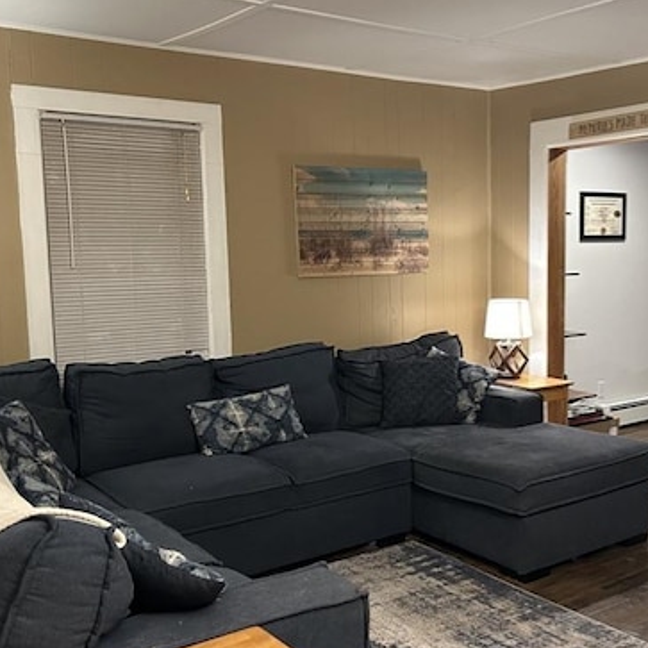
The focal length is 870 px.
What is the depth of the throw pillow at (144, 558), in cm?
196.8
